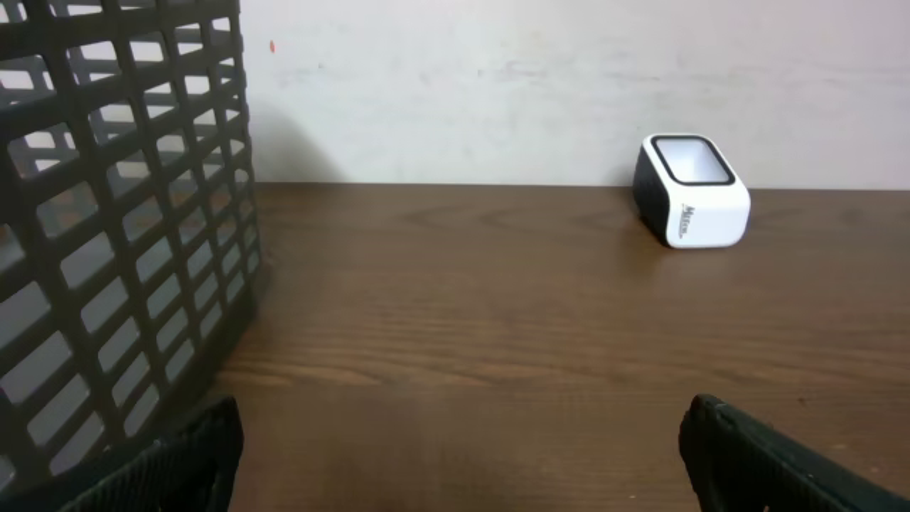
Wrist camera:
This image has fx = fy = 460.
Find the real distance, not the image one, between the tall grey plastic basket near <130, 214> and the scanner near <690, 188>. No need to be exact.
462 mm

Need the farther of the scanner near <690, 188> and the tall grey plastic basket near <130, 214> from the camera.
the scanner

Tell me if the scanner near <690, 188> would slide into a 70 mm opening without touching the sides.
no

